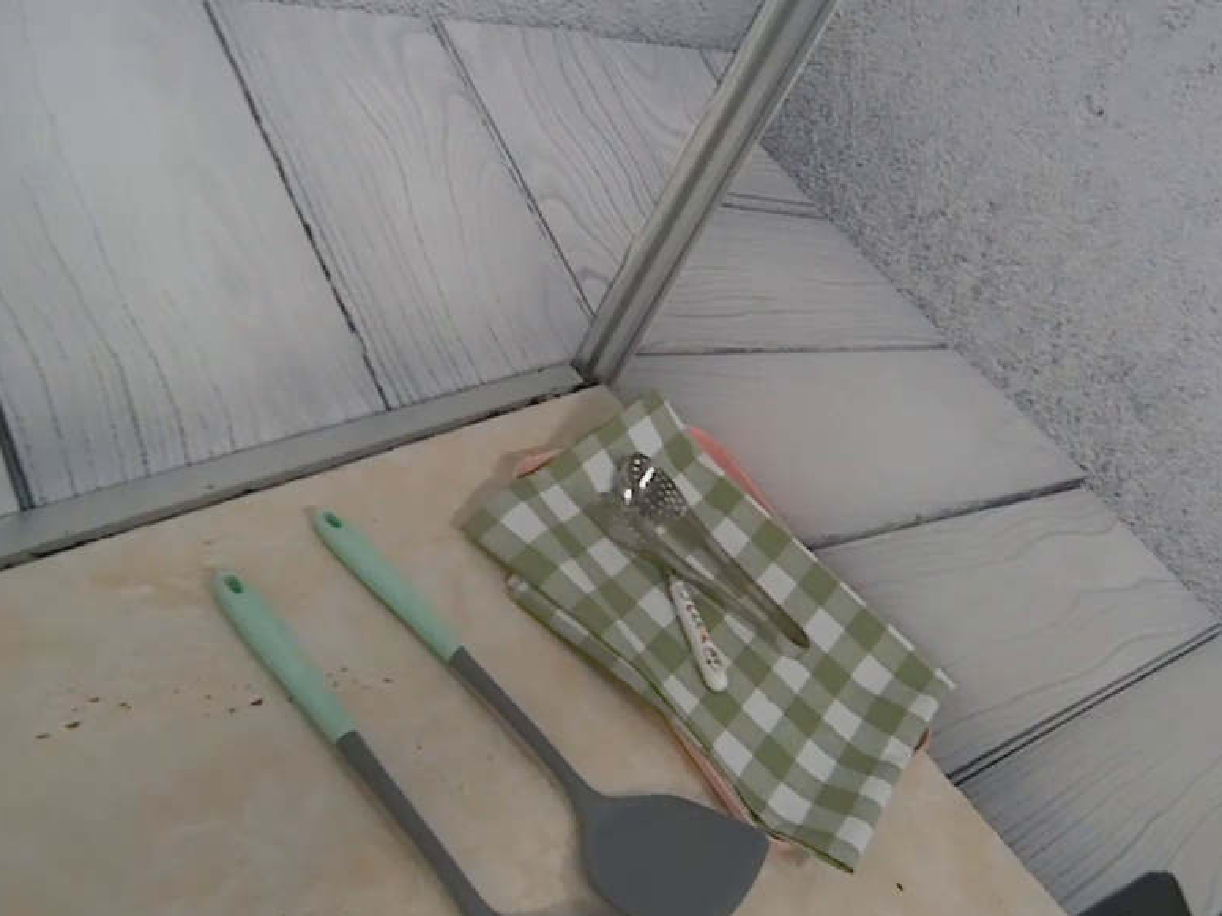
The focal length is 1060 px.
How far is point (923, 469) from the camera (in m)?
0.767
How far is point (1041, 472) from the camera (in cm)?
72.1
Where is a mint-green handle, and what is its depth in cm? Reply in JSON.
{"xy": [335, 527], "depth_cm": 60.3}
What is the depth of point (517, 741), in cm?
59.1
